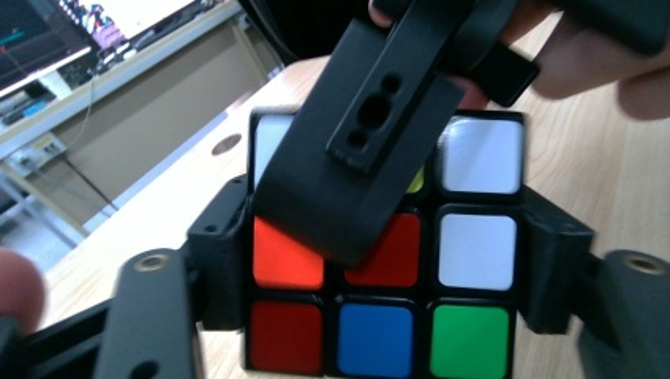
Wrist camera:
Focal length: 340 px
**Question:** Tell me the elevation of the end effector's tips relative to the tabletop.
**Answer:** 103 mm

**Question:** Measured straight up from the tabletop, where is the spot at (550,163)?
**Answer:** 0 mm

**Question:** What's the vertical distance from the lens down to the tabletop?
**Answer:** 172 mm

